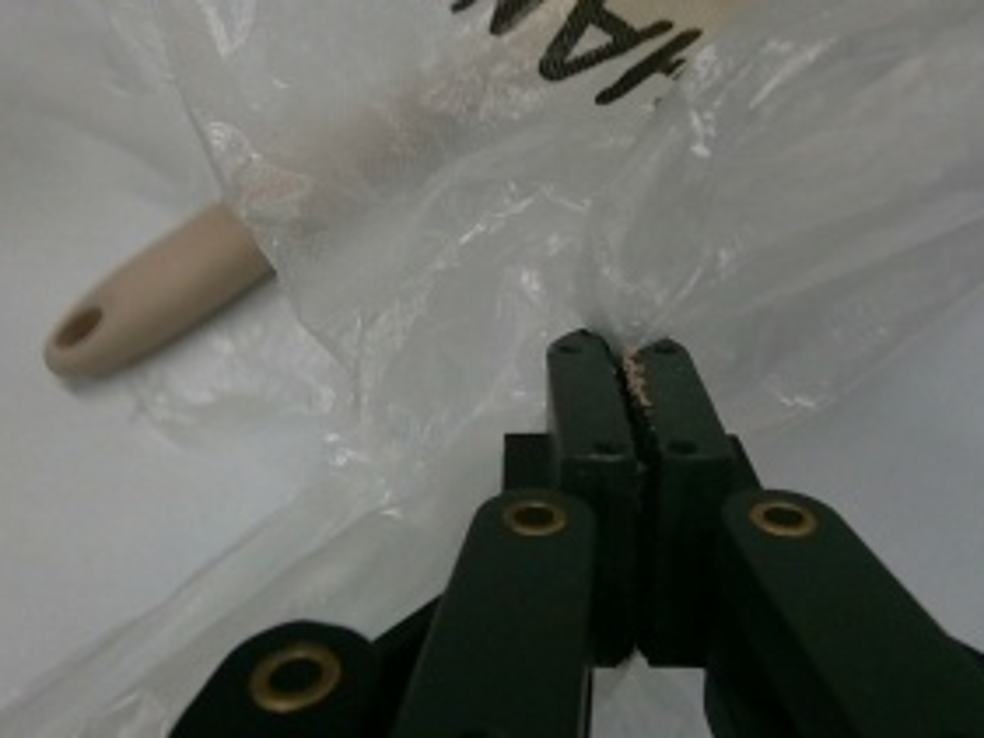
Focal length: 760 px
width of the wooden handle at (152, 309) in scene - 2 cm
distance camera to the wooden handle at (152, 309) - 18 cm
longest extent of the wooden handle at (152, 309) - 5 cm
